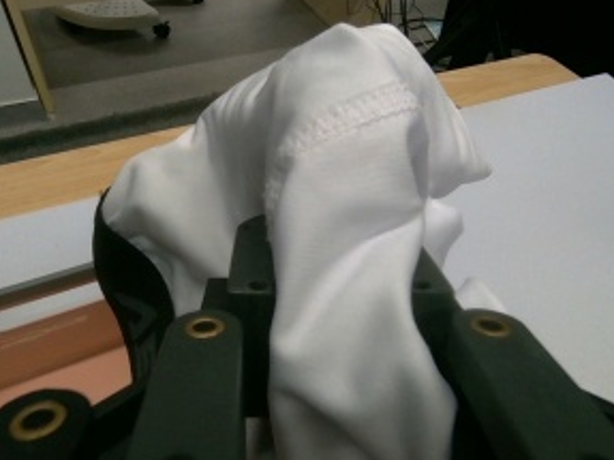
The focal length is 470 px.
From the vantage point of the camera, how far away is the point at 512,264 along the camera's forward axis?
0.426m

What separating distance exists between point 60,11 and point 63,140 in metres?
0.615

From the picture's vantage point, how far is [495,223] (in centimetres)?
45.6

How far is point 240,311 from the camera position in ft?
0.266

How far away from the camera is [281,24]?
1887mm

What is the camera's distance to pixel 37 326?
0.274m

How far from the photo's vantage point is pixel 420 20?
6.021ft

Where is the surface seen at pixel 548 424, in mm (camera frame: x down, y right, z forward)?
(22, 28, 56)

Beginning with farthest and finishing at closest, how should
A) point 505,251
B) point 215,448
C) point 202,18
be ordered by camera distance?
point 202,18, point 505,251, point 215,448

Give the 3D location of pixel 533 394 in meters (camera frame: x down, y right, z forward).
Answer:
(0.021, 0.028, 0.061)

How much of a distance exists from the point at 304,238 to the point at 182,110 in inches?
59.82

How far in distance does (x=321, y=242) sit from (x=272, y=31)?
1.945 m

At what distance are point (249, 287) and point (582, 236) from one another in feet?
1.524

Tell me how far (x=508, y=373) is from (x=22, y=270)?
379 millimetres

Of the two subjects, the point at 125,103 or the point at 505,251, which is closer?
the point at 505,251

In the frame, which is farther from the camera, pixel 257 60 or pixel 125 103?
pixel 257 60

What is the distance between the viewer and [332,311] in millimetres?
76

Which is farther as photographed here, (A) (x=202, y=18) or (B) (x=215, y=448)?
(A) (x=202, y=18)

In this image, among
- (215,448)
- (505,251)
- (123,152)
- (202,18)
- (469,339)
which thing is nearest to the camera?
(215,448)

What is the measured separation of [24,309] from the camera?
286mm

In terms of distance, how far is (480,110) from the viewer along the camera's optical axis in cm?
57.3

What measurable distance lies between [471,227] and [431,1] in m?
1.632

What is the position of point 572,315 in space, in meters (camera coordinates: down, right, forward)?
(0.070, 0.217, 0.399)
